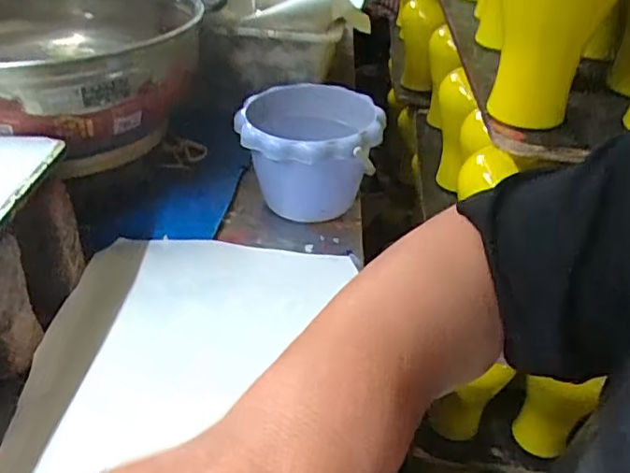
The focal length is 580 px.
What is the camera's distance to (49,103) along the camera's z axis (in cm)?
49.7

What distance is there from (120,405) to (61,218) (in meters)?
0.173

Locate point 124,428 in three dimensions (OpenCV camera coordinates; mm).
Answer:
(-167, 168, 507)

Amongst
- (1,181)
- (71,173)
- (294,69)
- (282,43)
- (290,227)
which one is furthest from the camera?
(294,69)

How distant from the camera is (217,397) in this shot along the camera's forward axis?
52.1cm

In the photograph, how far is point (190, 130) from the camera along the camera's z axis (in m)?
0.749

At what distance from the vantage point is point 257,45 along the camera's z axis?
79.2cm

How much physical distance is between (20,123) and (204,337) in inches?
9.79

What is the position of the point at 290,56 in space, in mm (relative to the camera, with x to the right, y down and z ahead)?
(-35, -255, 820)

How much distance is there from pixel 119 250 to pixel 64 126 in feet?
0.444

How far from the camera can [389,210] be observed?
131.7cm

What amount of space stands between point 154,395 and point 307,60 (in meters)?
0.531

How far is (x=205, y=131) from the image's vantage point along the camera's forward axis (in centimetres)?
75.6

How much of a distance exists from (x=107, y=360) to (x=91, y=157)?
0.645ft

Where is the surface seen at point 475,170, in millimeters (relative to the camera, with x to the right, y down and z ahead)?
(169, -69, 610)

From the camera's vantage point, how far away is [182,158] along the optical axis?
0.747m

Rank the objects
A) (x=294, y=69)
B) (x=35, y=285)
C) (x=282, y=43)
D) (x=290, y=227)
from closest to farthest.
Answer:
(x=35, y=285)
(x=290, y=227)
(x=282, y=43)
(x=294, y=69)

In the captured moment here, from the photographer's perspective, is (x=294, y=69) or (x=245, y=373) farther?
(x=294, y=69)

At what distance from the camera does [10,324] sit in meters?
0.430

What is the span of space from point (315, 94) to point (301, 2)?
28.0 cm

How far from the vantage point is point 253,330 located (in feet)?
1.786

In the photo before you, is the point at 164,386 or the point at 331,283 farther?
the point at 331,283
